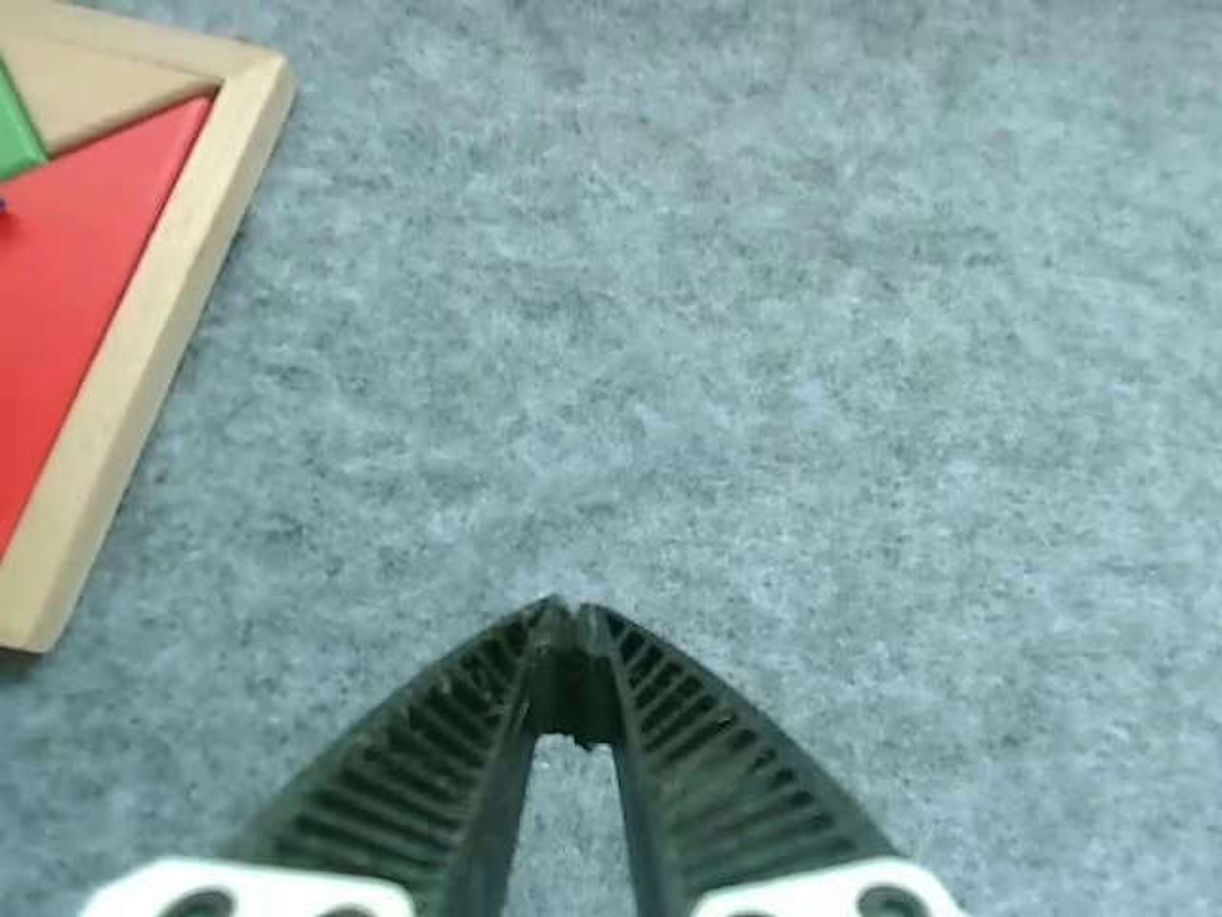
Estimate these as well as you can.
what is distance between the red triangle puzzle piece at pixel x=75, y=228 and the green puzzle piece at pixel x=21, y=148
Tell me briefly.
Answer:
21 mm
